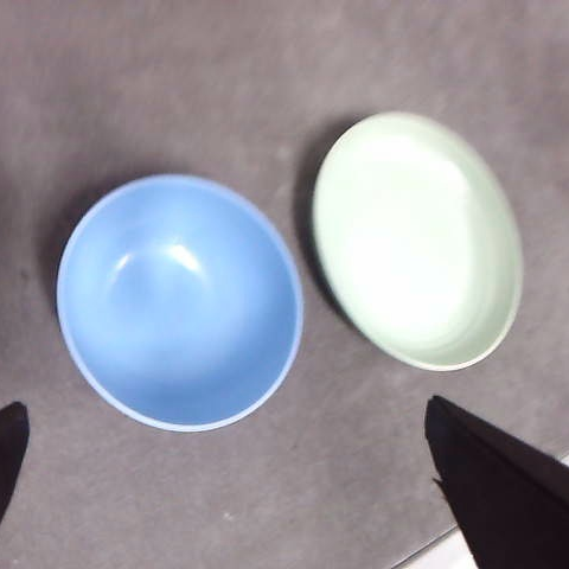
distance left right from fingers to the blue bowl located at column 178, row 302? I need it in mm.

Left: 33 mm

After a 200 mm push forward along its pointing axis, is the end effector still shy of the green plate located at column 420, row 240? Yes or no?

Yes

remaining gripper advance to the blue bowl located at column 178, row 302? I need it in mm.

About 202 mm

